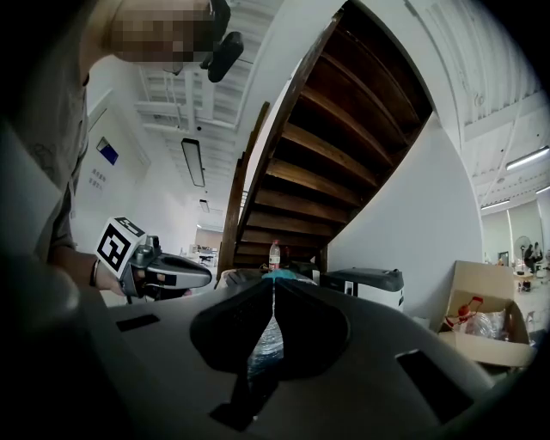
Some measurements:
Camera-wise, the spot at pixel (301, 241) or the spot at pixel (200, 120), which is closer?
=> the spot at pixel (200, 120)
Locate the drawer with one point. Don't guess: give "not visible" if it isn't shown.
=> not visible
